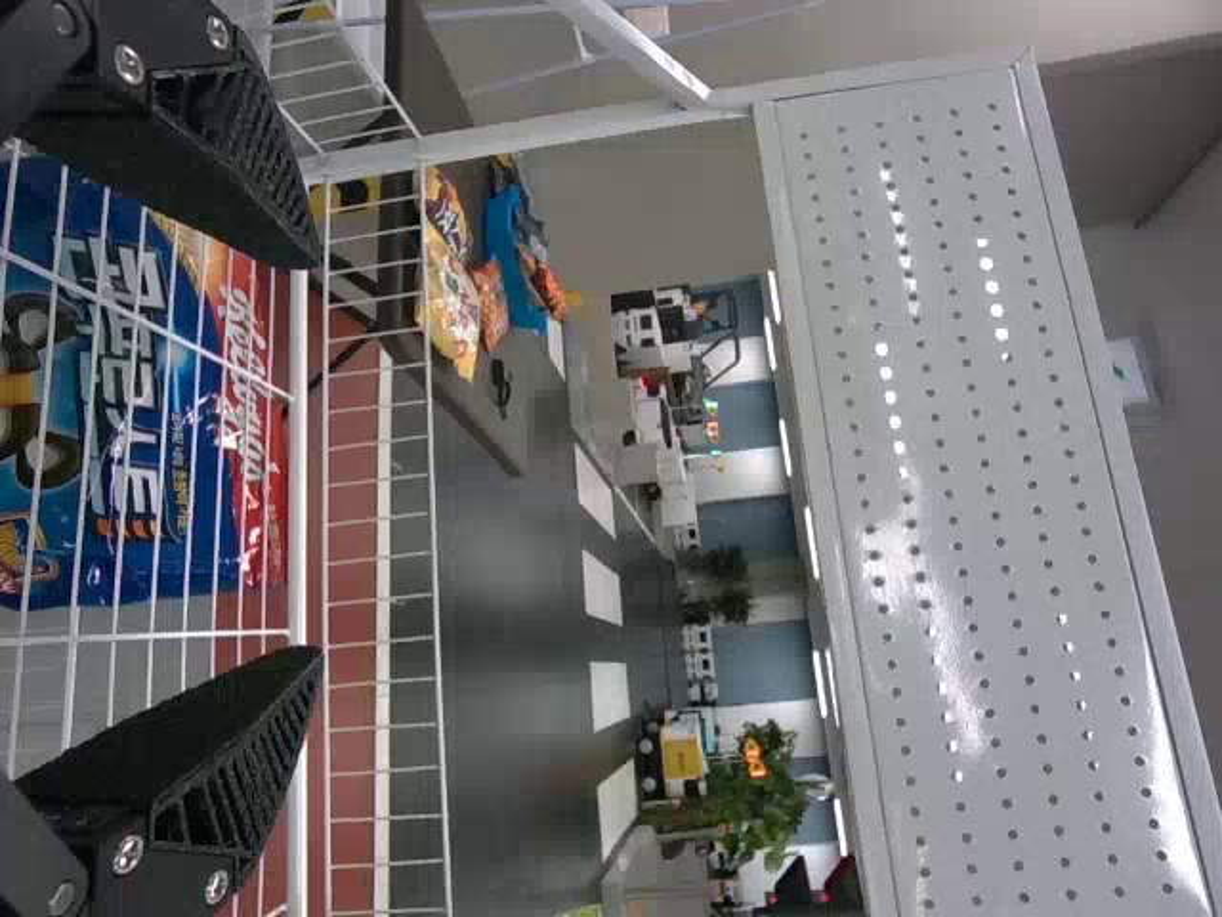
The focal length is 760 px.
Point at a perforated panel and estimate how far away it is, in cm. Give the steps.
Location: (993, 480)
Endpoints: (813, 529), (1138, 480)
Span in pixels = √((1138 − 813)² + (529 − 480)²) = 329 px
Actual span ≈ 19.3 cm
Depth = focal length × actual span ÷ span in pixels = 760 × 19.3 ÷ 329 = 44.6 cm
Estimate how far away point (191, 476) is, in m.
0.456
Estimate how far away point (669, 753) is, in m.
7.142
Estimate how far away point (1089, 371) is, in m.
0.458
